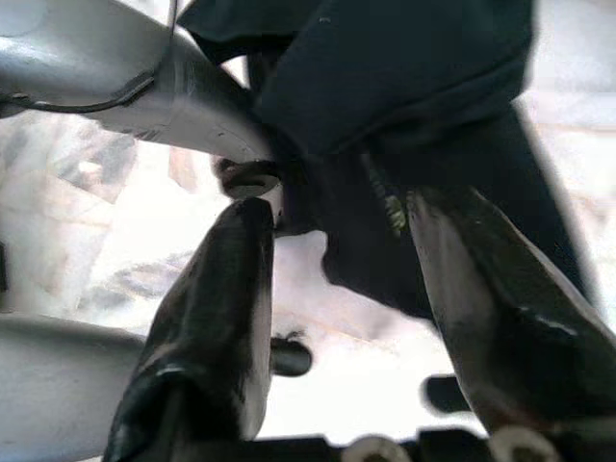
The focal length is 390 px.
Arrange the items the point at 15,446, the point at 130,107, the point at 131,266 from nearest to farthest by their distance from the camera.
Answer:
the point at 15,446
the point at 130,107
the point at 131,266

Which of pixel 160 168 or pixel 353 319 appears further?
pixel 160 168

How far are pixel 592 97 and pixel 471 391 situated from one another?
1019 mm

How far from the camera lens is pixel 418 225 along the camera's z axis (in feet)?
0.304

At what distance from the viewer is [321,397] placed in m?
0.756

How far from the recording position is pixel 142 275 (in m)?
0.910

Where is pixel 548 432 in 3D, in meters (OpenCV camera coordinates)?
(0.041, 0.035, 0.067)

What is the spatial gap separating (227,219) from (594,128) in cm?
99.7

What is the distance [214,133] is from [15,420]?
0.899 ft

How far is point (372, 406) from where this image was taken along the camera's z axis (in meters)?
0.734

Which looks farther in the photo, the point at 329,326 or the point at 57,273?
the point at 57,273

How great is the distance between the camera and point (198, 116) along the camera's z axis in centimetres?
35.8

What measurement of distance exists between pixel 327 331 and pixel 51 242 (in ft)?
2.381

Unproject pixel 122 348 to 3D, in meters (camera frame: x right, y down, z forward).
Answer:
(-0.135, 0.089, 0.283)

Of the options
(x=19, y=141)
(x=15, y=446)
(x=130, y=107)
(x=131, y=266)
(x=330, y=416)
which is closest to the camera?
(x=15, y=446)

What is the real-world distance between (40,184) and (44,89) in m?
0.920

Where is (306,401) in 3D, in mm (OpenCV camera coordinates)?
(-4, 342, 759)

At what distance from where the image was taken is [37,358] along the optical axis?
23.6 centimetres

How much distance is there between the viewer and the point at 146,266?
914 millimetres

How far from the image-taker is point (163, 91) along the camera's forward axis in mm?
312

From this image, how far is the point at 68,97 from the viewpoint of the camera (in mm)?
266

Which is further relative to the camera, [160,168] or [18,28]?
[160,168]

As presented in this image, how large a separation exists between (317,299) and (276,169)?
0.385m
